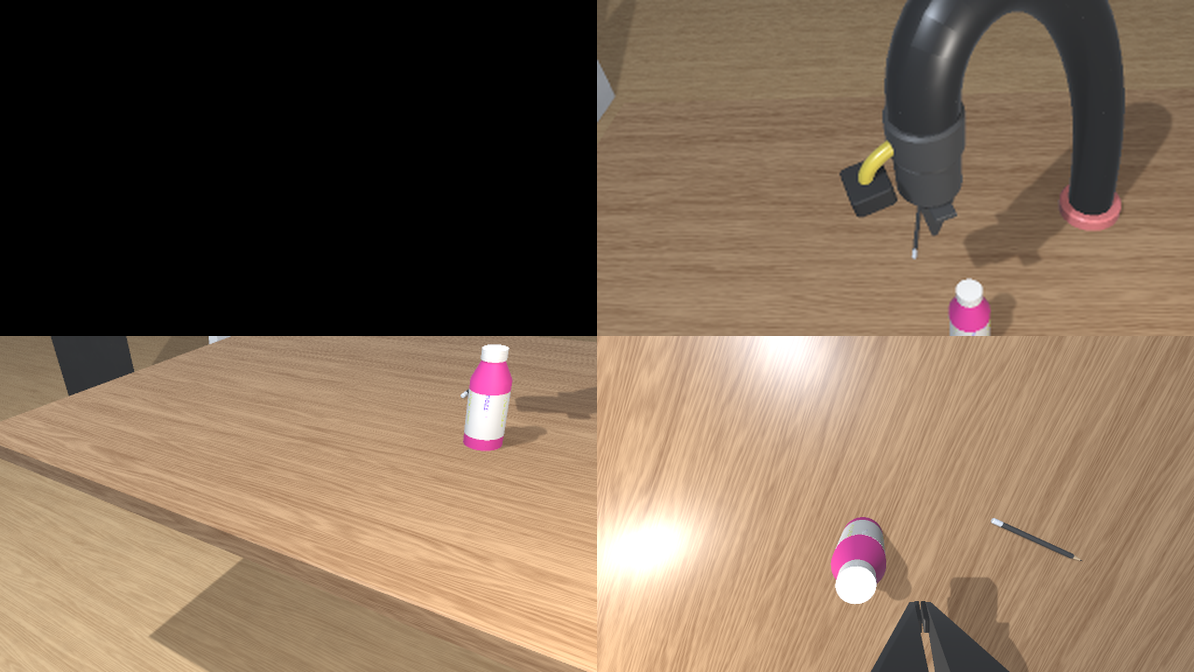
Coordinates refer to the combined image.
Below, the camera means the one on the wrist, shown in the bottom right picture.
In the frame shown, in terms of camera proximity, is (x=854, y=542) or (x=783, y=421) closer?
(x=854, y=542)

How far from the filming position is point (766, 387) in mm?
274

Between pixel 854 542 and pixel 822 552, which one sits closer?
pixel 854 542

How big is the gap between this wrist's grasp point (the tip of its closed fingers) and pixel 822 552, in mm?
220

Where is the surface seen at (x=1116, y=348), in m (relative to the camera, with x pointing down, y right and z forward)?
(-0.181, 0.259, 0.298)

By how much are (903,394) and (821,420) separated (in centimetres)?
9.7

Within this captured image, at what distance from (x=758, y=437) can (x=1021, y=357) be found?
0.309m

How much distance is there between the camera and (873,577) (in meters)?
0.189

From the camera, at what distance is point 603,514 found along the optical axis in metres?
0.281

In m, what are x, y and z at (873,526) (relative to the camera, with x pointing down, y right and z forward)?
(0.025, -0.024, 0.276)

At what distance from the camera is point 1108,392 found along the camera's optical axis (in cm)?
30.6

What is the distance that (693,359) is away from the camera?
0.264m

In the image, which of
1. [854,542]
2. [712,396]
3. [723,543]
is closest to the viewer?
[854,542]

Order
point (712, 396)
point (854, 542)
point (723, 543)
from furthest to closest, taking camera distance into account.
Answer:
point (723, 543) → point (712, 396) → point (854, 542)

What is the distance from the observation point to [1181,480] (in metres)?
0.334

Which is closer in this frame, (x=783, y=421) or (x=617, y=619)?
(x=783, y=421)

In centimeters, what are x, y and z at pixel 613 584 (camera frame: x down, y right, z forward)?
(9.2, -32.5, 29.4)

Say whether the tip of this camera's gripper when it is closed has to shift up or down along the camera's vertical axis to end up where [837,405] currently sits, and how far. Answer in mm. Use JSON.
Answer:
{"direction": "up", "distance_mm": 155}

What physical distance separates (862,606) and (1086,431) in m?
0.351

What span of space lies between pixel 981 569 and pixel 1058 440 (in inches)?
7.30

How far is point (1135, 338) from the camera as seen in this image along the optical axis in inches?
11.73

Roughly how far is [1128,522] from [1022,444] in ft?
0.607

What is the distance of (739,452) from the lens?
28.2cm

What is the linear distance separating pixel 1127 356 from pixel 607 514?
619 millimetres

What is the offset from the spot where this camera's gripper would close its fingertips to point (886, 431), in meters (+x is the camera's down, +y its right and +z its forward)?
(-0.128, -0.021, 0.179)

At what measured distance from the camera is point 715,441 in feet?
0.913
